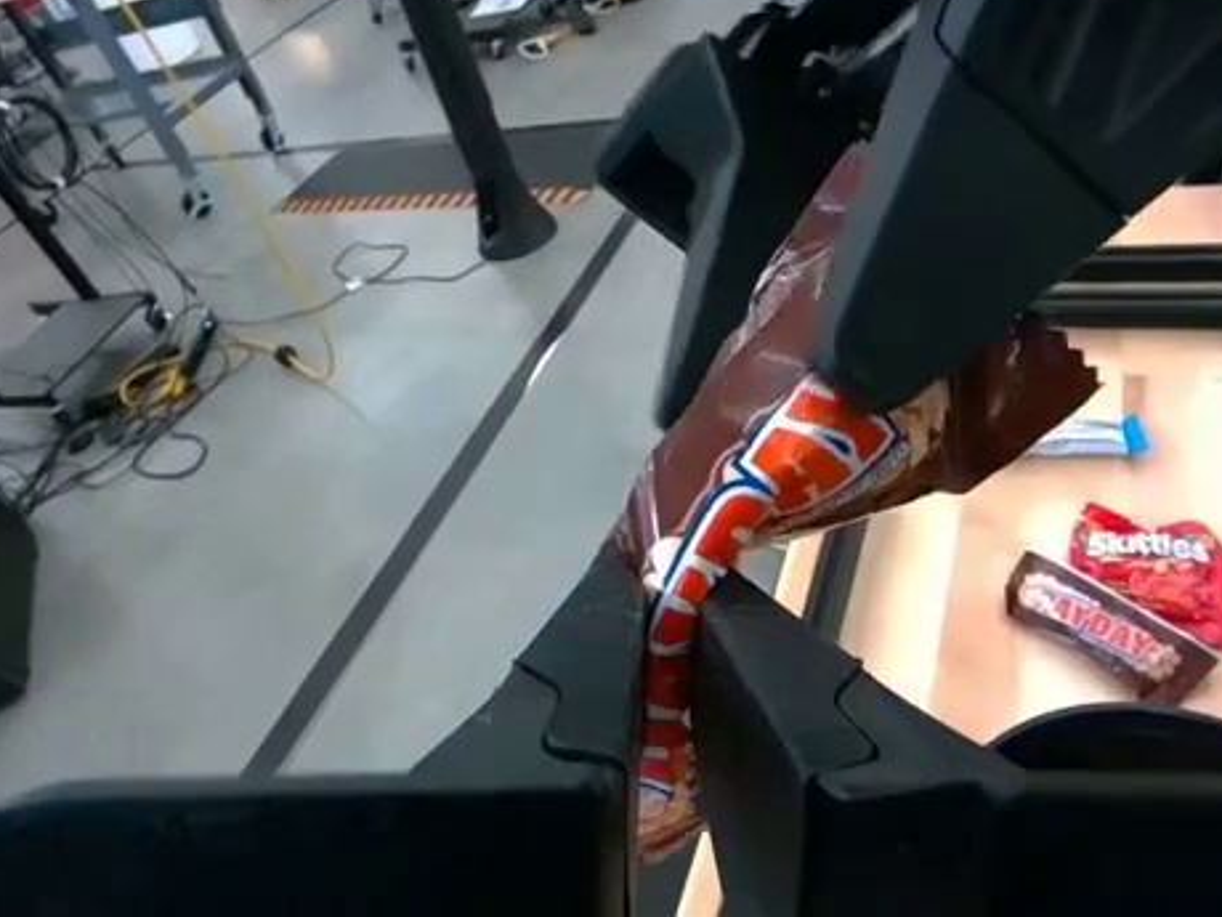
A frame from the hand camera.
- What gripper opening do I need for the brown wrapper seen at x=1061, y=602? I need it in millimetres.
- 34mm.
